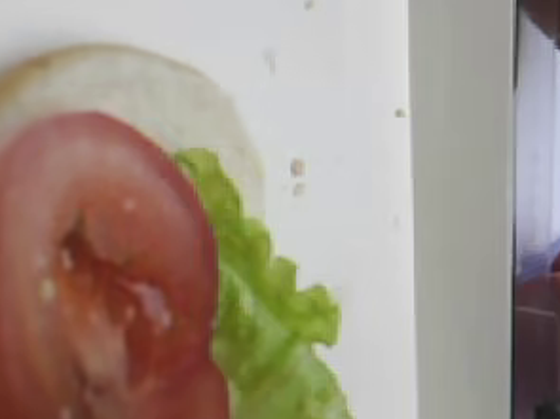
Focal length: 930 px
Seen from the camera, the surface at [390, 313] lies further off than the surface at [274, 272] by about 85 mm.
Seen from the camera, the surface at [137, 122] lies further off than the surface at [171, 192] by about 24 mm.
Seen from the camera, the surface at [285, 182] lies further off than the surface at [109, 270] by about 88 mm.
